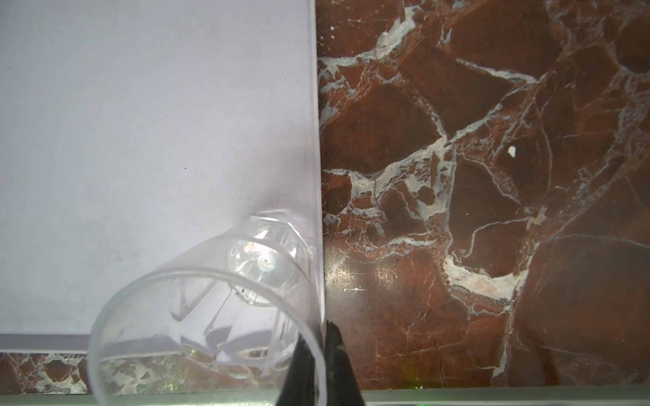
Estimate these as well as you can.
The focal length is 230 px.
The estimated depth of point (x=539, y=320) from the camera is 7.1 inches.
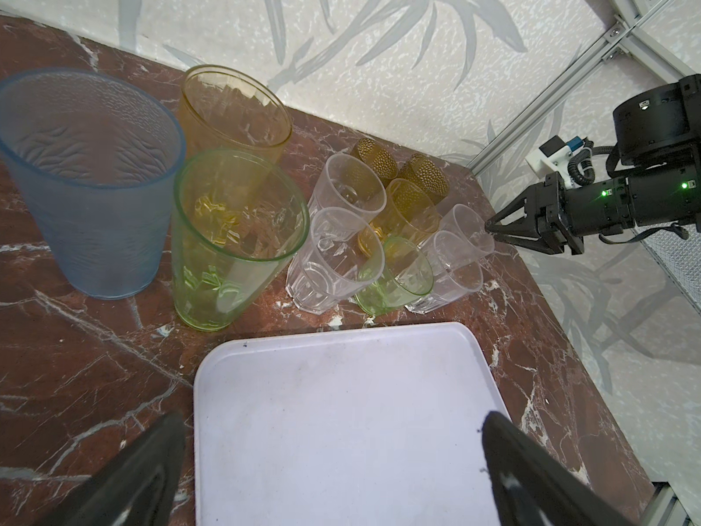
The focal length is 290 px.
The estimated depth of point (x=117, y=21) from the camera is 14.6 inches.
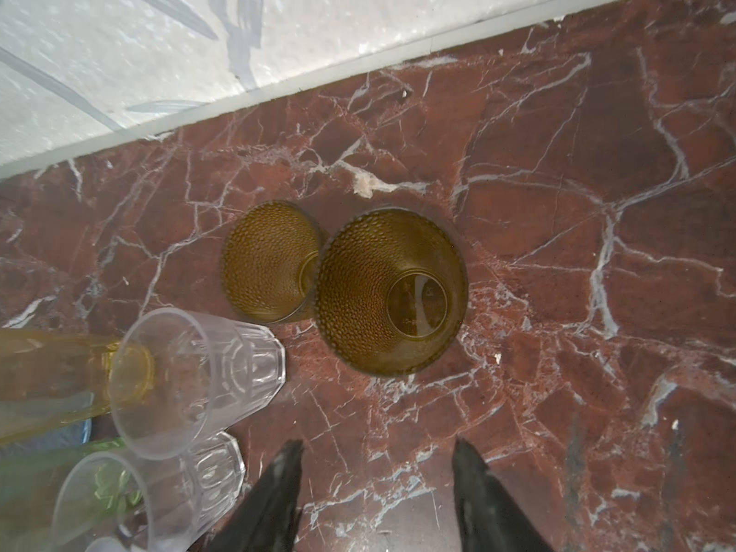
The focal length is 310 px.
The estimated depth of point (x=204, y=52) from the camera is 12.2 inches.
